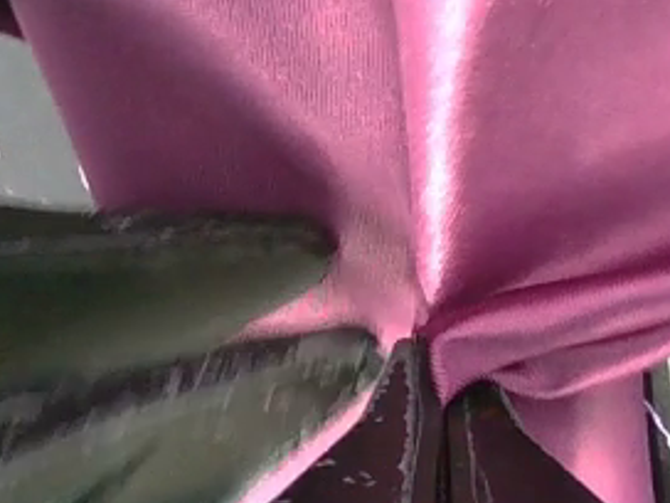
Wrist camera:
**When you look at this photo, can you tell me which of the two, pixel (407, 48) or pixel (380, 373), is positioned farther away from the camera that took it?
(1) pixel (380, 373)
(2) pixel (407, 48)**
1

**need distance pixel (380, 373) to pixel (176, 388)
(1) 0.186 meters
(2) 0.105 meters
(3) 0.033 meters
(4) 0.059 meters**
3

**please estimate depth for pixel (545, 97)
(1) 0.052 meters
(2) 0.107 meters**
2

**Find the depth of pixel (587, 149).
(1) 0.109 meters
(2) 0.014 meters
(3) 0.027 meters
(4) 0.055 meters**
1

